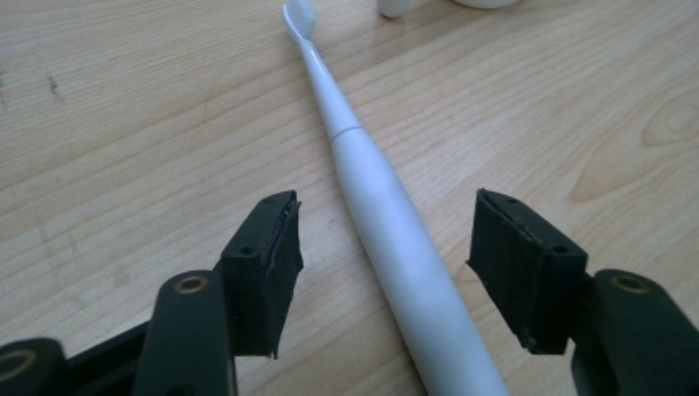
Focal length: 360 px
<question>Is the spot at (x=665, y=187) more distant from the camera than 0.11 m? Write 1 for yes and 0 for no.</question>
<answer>1</answer>
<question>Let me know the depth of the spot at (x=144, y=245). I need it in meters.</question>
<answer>0.143 m</answer>
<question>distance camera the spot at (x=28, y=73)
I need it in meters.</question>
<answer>0.167 m</answer>
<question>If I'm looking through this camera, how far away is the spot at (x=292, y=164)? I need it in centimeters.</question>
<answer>16.1 cm</answer>
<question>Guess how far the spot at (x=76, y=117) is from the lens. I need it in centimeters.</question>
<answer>16.0 cm</answer>
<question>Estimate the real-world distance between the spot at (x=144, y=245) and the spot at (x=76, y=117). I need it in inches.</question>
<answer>2.8 in</answer>
